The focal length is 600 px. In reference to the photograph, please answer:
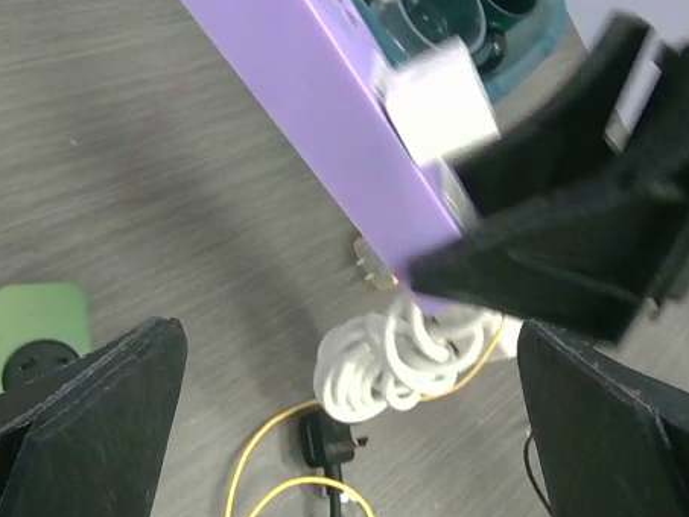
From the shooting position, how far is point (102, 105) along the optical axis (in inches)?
15.08

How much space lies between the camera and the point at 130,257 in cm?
36.7

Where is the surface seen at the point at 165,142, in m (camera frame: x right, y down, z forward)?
(-0.118, -0.077, 0.398)

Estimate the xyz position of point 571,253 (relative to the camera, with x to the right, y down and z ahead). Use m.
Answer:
(0.080, -0.002, 0.209)

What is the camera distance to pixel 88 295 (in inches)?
13.76

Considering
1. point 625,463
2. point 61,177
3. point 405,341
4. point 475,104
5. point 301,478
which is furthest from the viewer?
point 301,478

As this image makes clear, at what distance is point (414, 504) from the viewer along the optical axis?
421mm

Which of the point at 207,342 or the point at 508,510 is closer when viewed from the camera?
the point at 207,342

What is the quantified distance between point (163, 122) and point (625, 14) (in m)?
0.29

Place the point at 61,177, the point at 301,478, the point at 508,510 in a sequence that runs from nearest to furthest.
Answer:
1. the point at 61,177
2. the point at 301,478
3. the point at 508,510

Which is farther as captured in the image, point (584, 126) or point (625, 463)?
point (584, 126)

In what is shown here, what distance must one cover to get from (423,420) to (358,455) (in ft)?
0.20

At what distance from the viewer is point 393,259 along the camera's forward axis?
0.22 meters

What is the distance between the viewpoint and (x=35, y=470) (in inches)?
3.26

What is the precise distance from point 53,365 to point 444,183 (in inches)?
8.63

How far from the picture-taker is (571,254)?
0.21 meters

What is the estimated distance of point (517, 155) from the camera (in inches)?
9.99

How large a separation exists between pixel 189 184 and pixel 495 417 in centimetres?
29.6

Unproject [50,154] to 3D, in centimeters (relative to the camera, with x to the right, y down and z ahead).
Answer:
(-17.5, -6.2, 35.9)

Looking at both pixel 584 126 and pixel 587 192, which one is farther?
pixel 584 126

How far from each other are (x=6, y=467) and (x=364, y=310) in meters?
0.37

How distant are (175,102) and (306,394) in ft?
0.71

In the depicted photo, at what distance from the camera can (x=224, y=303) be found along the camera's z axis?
39.0cm
